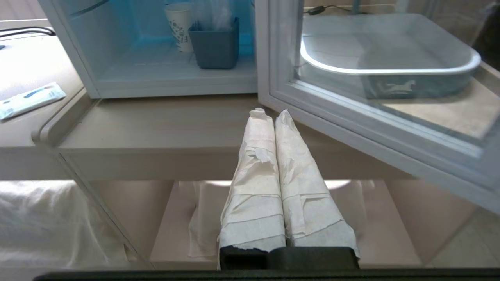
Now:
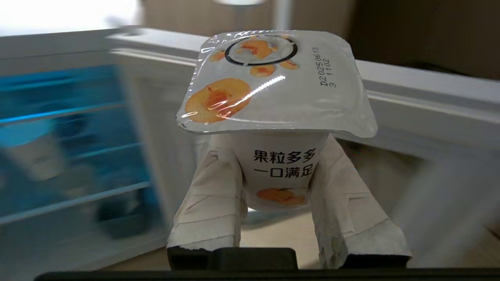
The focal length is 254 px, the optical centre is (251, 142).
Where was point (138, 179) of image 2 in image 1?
out of view
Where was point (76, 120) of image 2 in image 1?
out of view
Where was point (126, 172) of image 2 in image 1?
out of view
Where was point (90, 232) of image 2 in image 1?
[182, 63]
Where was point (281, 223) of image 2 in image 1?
[386, 101]
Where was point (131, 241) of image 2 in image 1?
[216, 73]
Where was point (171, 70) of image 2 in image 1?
out of view
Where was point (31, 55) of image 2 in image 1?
out of view
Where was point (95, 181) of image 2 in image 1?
out of view
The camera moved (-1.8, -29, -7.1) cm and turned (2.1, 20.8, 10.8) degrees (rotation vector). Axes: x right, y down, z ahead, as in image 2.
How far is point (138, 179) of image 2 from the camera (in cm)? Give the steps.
Same point in image 1: out of view, so can't triangulate
Depth ≈ 46.7 cm
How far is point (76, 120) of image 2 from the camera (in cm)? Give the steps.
Same point in image 1: out of view, so can't triangulate
Depth ≈ 49.9 cm
